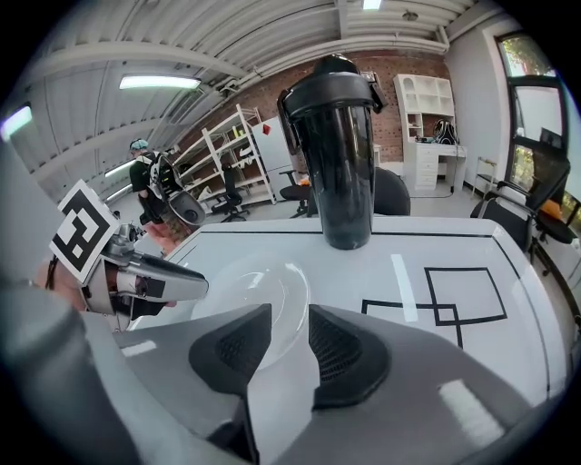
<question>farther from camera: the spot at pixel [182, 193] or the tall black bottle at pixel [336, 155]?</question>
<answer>the spot at pixel [182, 193]</answer>
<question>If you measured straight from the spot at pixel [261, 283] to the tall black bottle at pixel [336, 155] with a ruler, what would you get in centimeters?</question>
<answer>around 16.9cm</answer>
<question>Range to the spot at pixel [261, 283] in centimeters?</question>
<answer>around 17.4cm</answer>
